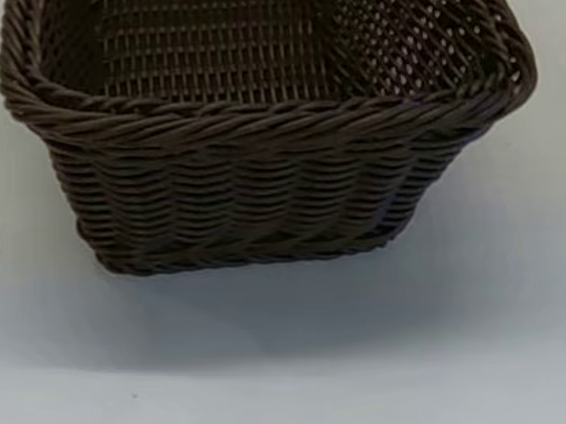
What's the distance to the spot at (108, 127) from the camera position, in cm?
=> Somewhere near 30.0 centimeters.
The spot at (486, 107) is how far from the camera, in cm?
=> Looks like 32.2 centimeters.
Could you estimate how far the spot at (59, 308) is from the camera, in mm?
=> 353 millimeters, roughly.
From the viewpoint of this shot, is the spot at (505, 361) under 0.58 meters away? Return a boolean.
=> true
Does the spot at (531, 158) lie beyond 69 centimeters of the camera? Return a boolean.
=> false
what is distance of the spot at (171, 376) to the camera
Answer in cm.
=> It's 32.8 centimeters away.
